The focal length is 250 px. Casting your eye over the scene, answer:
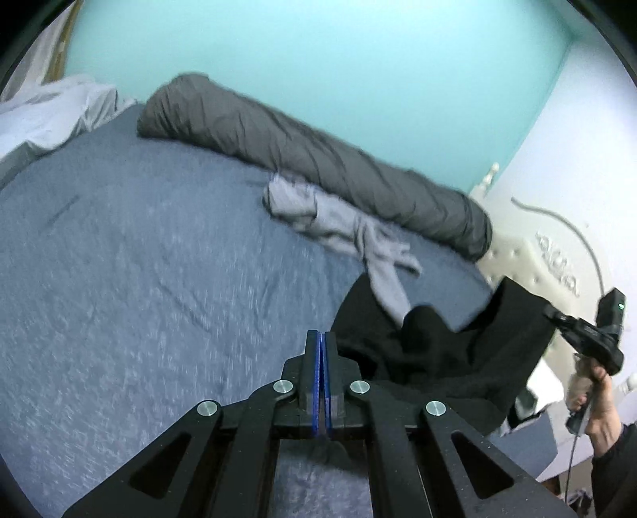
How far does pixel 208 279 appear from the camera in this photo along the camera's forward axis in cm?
42.8

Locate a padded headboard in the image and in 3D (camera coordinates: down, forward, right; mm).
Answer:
(529, 259), at (-63, 862, 1013)

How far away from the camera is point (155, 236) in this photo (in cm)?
42.3

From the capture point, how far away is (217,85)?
2.333ft

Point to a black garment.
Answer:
(438, 351)

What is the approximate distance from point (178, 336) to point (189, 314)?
0.152 ft

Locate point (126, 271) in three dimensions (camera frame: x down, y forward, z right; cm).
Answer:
(-0.2, 33.8, -34.6)

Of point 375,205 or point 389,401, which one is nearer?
point 389,401

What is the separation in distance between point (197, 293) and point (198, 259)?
83 millimetres

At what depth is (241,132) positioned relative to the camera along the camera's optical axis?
732 mm

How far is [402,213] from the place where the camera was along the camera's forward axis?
100.4 centimetres

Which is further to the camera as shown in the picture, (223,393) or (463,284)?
(463,284)

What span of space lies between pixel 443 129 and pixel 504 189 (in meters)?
0.495

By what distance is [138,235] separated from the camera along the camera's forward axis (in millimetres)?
401

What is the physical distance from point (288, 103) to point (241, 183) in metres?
0.539

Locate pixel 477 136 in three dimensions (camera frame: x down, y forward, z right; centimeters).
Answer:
(-78.4, 103.6, 91.1)

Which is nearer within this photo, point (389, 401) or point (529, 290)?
point (389, 401)

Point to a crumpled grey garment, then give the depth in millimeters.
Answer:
[358,227], 736 millimeters

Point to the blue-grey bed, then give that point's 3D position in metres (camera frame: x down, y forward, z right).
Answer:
(139, 279), at (0.011, 0.346, -0.316)

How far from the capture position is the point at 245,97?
789mm

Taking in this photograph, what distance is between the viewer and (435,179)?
1.229 meters

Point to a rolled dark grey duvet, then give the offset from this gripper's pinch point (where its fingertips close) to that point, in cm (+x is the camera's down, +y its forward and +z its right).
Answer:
(318, 159), offset (-46.7, 73.7, -0.4)
